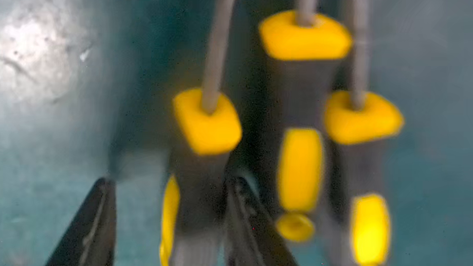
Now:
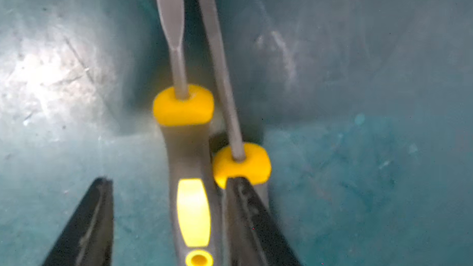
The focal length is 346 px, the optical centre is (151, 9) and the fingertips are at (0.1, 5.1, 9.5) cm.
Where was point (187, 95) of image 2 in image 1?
[312, 21]
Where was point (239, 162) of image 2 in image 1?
[358, 113]
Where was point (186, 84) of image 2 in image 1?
[312, 7]
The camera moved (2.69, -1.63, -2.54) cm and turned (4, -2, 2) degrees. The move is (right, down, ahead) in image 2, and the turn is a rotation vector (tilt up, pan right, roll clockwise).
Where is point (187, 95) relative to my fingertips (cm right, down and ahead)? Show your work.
Same point in image 1: (312, 21)
Lens distortion: small
Corrected for the turn = (312, 21) rotated by (-4, 2, -2) degrees = (328, 40)
Parallax in x = 328 - 187 = 141 px
Pixels from centre = 328 - 151 = 177 px
Depth = (focal length · move right - pixels from centre · move ahead) / parallax = (346 · 2.69 - 177 · (-2.54)) / 141 = (930.74 - (-449.58)) / 141 = 1380.32 / 141 = 9.8 cm
Right of the camera = (x - centre x) · depth / focal length = (187 - 151) · 9.8 / 346 = 1.0 cm
Down from the camera = (y - centre y) · depth / focal length = (95 - 9) · 9.8 / 346 = 2.4 cm
From the fingertips = (right, down, depth) - fingertips = (1.0, 2.4, 9.8) - (0.1, 5.1, 9.5) = (0.9, -2.7, 0.3) cm
Between the fingers? no
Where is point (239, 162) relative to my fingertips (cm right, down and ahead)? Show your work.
Same point in image 1: (358, 113)
Lens distortion: small
Corrected for the turn = (358, 113) rotated by (-4, 2, -2) degrees = (384, 135)
Parallax in x = 384 - 239 = 145 px
Pixels from centre = 384 - 151 = 233 px
Depth = (focal length · move right - pixels from centre · move ahead) / parallax = (346 · 2.69 - 233 · (-2.54)) / 145 = (930.74 - (-591.82)) / 145 = 1522.56 / 145 = 10.5 cm
Right of the camera ≈ 2.7 cm
Down from the camera ≈ 4.3 cm
From the fingertips = (right, down, depth) - fingertips = (2.7, 4.3, 10.5) - (0.1, 5.1, 9.5) = (2.6, -0.8, 1.0) cm
Between the fingers? maybe
